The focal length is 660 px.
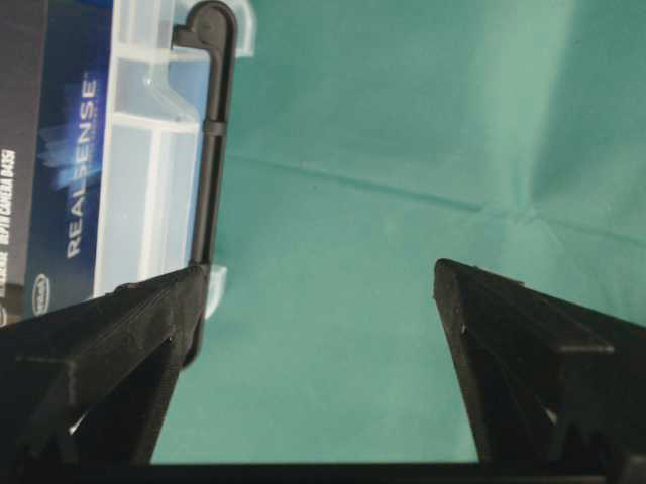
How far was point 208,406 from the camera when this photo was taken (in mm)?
400

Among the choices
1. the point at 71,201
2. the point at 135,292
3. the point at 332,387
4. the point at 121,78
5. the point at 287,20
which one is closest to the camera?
the point at 135,292

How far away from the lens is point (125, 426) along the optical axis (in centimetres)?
12.7

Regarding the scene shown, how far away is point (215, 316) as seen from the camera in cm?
38.5

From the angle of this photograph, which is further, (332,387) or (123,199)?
(332,387)

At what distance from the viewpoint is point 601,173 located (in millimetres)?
339

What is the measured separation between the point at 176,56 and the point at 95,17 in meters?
0.078

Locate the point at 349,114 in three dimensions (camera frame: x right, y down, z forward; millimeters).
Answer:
(16, -73, 347)

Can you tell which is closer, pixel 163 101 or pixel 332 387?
pixel 163 101

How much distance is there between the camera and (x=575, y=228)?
13.68 inches

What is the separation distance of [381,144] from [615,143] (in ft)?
0.391

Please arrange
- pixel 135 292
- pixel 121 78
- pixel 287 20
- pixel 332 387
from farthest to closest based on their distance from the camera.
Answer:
pixel 332 387 > pixel 287 20 > pixel 121 78 > pixel 135 292

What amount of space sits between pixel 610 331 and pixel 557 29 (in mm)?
267

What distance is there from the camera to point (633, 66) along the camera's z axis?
1.067ft

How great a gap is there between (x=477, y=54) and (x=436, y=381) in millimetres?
181

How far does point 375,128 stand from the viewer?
347 millimetres

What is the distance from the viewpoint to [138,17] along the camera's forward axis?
19.1cm

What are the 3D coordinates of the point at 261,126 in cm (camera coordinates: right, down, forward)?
(-3.1, -6.8, 35.3)

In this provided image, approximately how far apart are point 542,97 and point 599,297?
113 mm

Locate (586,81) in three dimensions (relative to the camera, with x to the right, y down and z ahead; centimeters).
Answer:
(13.5, -8.6, 32.9)

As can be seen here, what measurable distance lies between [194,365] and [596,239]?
0.239m

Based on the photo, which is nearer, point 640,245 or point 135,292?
point 135,292

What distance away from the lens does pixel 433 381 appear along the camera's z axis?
37.8cm
